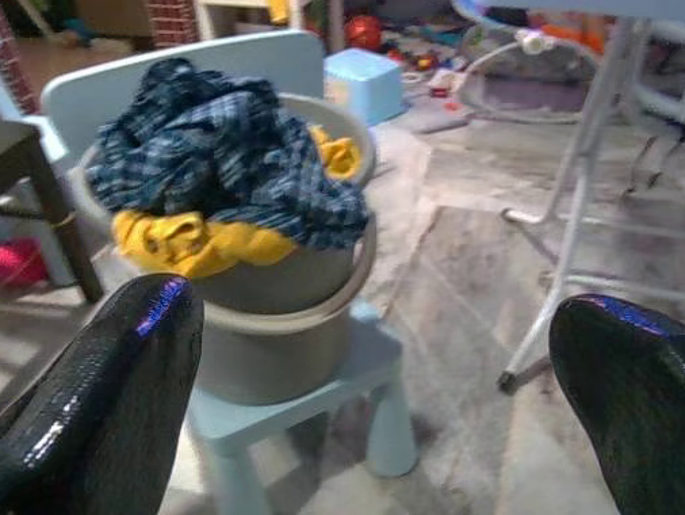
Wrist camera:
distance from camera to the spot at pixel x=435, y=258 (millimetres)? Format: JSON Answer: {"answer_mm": 1362}
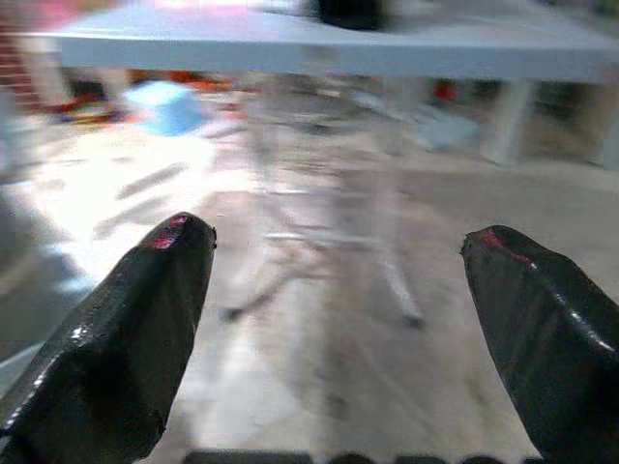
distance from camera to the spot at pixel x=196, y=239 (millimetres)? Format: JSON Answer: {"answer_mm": 87}
